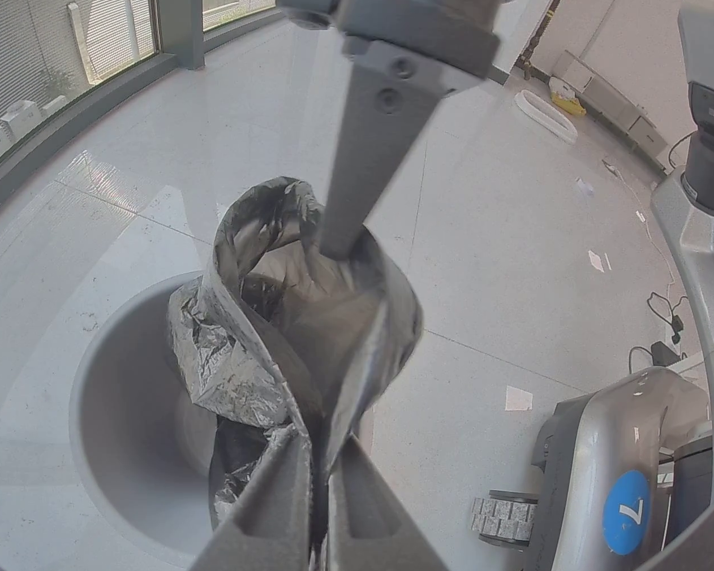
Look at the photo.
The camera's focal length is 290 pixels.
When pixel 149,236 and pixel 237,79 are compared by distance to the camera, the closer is pixel 149,236.
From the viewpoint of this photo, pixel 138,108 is 619 mm away.
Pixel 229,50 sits 932 mm from the camera.
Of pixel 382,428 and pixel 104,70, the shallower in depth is pixel 382,428.
